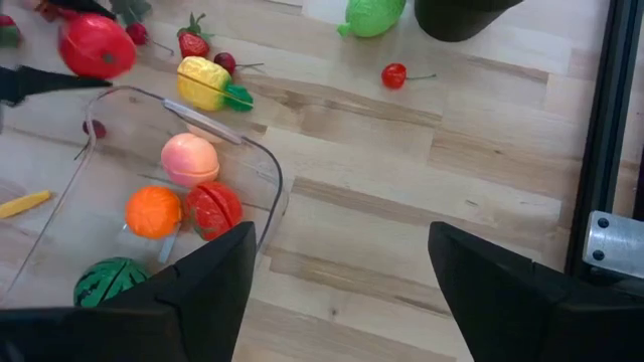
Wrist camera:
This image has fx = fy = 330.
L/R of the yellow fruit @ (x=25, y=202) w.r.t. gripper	left
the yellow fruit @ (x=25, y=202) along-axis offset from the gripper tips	22 cm
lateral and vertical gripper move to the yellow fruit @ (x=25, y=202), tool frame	left by 33 cm and down by 9 cm
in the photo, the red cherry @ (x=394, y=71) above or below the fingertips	above
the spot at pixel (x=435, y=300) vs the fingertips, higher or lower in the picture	lower
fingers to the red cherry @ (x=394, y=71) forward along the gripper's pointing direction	26 cm
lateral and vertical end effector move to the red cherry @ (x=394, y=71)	right by 7 cm and up by 4 cm
